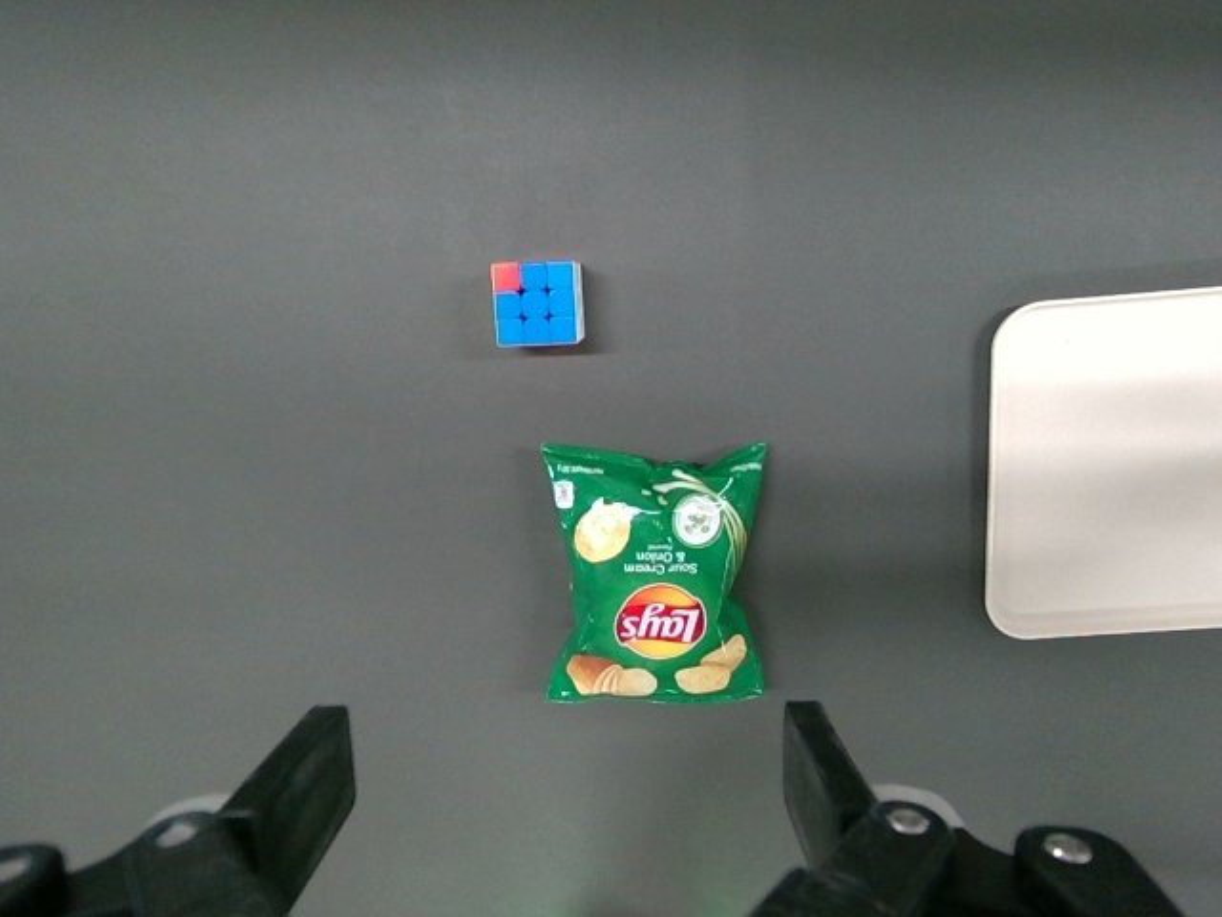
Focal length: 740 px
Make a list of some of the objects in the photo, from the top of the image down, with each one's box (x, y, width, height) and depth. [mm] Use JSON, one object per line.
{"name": "blue puzzle cube", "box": [491, 262, 93, 86], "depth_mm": 496}
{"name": "white tray", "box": [985, 287, 237, 351], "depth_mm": 571}
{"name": "green chip bag", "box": [542, 443, 226, 260], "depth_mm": 533}

